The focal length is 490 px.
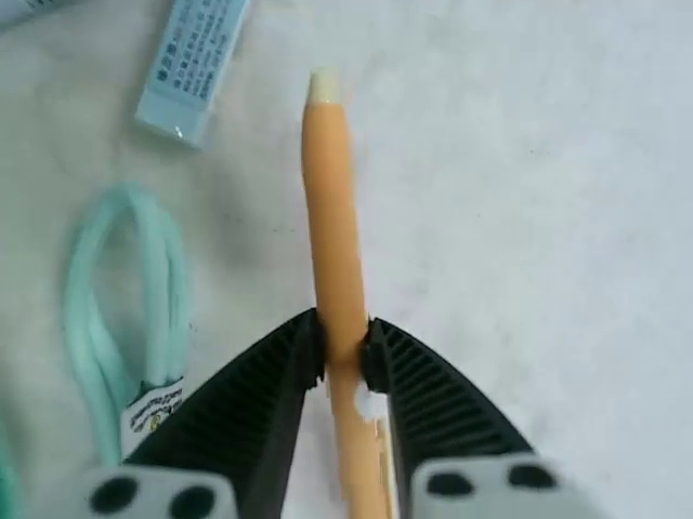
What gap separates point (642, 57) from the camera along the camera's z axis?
0.487ft

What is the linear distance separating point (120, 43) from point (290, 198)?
0.198 ft

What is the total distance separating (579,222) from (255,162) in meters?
0.101

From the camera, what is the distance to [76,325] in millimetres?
140

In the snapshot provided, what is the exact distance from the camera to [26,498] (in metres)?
0.145

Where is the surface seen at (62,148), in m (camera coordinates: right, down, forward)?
(-0.080, -0.030, 0.133)

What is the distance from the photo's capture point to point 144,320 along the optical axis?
141 millimetres

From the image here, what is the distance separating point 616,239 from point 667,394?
0.057 meters

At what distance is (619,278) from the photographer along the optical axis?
0.516ft

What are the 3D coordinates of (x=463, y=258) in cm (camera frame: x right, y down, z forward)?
(3.3, 0.0, 15.1)

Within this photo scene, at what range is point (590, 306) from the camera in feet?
0.517

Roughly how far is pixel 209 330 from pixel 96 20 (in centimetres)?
8.9

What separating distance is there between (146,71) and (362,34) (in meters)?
0.060

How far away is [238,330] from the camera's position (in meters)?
0.146

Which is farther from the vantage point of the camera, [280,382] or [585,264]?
[585,264]

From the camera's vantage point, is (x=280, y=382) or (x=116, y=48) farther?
(x=116, y=48)

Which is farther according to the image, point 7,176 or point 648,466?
point 648,466

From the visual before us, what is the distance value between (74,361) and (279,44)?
10.6 cm

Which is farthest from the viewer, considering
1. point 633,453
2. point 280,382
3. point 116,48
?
point 633,453

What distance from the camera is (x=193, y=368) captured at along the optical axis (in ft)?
0.478

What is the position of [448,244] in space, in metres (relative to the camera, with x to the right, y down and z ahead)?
(0.028, -0.005, 0.150)

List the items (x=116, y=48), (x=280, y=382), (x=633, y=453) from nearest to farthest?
(x=280, y=382)
(x=116, y=48)
(x=633, y=453)

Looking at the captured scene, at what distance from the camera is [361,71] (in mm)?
140
